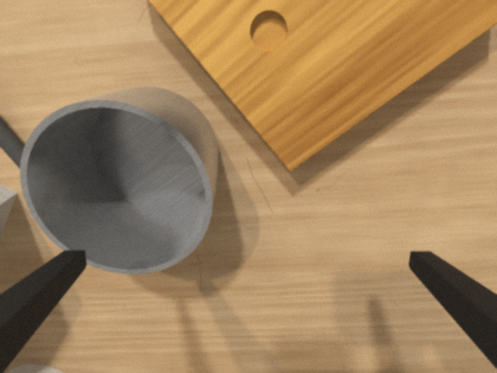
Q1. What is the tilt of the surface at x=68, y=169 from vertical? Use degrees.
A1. 4

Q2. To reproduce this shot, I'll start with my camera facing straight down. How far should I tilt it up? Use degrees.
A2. 25

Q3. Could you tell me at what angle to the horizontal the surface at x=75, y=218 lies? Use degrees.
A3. 86

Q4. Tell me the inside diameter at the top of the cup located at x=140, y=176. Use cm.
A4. 6.5

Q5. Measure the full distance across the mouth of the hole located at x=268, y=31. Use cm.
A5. 1.4

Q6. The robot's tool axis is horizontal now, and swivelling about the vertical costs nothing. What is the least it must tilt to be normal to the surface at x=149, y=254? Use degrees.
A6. 3

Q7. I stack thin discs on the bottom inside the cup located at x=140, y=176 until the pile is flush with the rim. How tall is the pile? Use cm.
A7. 4.5

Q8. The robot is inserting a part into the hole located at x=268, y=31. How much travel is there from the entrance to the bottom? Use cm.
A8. 0.4

